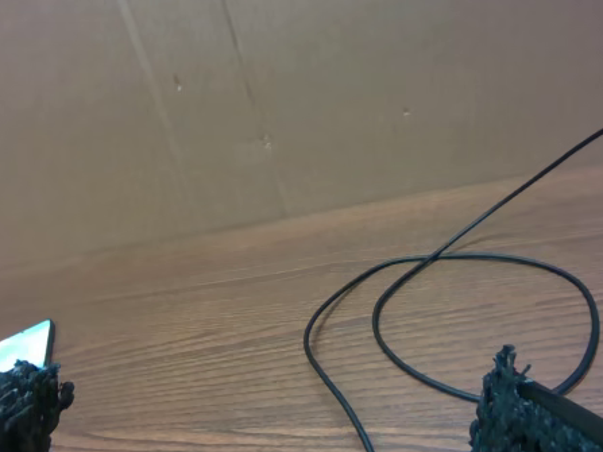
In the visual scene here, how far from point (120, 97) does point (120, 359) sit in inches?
15.02

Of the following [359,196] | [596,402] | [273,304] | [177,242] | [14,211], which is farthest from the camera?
[14,211]

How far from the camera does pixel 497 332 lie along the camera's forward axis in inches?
13.88

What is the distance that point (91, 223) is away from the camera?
73.2cm

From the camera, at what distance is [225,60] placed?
58.0 cm

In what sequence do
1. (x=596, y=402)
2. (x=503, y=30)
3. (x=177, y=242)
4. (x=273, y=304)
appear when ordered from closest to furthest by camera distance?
(x=596, y=402)
(x=273, y=304)
(x=503, y=30)
(x=177, y=242)

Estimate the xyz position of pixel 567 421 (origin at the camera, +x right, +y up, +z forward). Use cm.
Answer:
(4.2, -3.1, 7.1)

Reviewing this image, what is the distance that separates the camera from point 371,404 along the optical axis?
320 millimetres

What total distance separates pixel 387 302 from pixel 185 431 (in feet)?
0.690

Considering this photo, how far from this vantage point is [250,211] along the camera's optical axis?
673mm

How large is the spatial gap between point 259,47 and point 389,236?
0.294 m

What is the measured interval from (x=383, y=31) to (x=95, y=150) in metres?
0.459

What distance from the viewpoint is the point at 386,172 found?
0.613 metres

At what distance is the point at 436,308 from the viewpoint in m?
0.397

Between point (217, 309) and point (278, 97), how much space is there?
0.294 m

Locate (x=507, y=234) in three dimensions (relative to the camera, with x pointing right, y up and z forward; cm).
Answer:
(21.5, -0.8, 47.2)

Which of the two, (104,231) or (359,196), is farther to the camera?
(104,231)

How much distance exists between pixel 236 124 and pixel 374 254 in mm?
271

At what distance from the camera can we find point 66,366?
18.05 inches

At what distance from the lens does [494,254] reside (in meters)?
0.443

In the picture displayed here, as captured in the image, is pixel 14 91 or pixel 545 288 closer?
pixel 545 288

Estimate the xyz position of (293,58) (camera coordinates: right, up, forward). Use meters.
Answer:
(-0.011, 0.216, 0.566)

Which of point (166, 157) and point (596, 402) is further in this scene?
point (166, 157)
